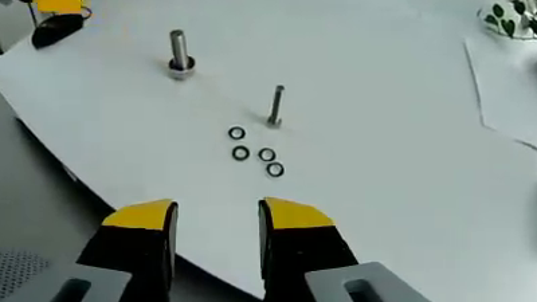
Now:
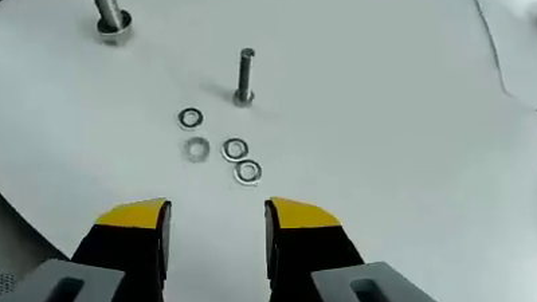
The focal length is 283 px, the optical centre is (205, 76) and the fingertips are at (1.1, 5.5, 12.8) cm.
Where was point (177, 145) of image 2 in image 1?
[225, 151]
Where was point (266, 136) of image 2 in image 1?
[288, 147]
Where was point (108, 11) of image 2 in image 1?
[179, 54]
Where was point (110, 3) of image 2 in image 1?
[182, 49]
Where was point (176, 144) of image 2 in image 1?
[225, 149]
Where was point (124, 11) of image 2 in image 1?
[189, 57]
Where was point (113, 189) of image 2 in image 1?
[173, 183]
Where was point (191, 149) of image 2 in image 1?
[236, 153]
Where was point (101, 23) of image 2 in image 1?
[172, 62]
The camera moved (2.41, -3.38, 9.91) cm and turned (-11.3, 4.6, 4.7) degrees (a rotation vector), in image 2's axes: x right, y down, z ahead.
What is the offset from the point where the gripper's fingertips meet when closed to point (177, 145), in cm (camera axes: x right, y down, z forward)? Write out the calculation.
In image 1: (225, 151)
Lens distortion: small
With the camera's turn undone = (225, 151) rotated by (11.3, -4.6, -4.7) degrees = (206, 93)
Parallax in y = 93 − 145 = -52 px
Pixels from centre = 93 − 76 = 17 px
Depth = (focal length × move down − pixels from centre × move ahead) ÷ parallax = (283 × (-3.38) − 17 × 9.91) ÷ (-52) = (-956.54 − 168.47) ÷ (-52) = -1125.01 ÷ (-52) = 21.6 cm
Right of the camera ≈ -2.2 cm
Down from the camera ≈ 5.4 cm
From the fingertips = (right, down, depth) − fingertips = (-2.2, 5.4, 21.6) − (1.1, 5.5, 12.8) = (-3.3, -0.1, 8.8) cm
Between the fingers? no
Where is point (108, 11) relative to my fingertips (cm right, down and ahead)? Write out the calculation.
In image 1: (179, 54)
Lens distortion: too large to triangulate
Depth by eye ≈ 24.8 cm
Right of the camera ≈ -9.1 cm
Down from the camera ≈ -6.1 cm
From the fingertips = (right, down, depth) − fingertips = (-9.1, -6.1, 24.8) − (1.1, 5.5, 12.8) = (-10.2, -11.6, 12.0) cm
Between the fingers? no
